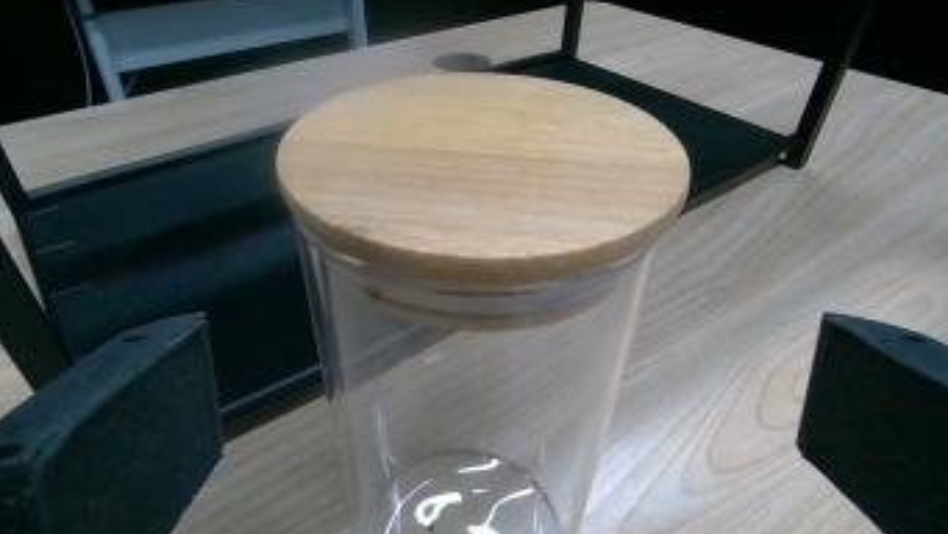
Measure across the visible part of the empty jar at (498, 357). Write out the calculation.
True size: about 5.9 cm
Edge pixels: (308, 297), (616, 395)
Size in the image = sqrt((616 - 308)^2 + (395 - 297)^2) = 323 px
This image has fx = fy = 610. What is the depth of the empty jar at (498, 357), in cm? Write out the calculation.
Distance = focal length * true size / size in the image = 610 * 5.9 / 323 = 11.1 cm
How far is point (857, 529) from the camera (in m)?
0.18
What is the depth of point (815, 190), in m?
0.34
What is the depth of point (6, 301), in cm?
13.0
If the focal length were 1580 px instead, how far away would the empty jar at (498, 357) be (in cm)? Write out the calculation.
Distance = focal length * true size / size in the image = 1580 * 5.9 / 323 = 28.9 cm
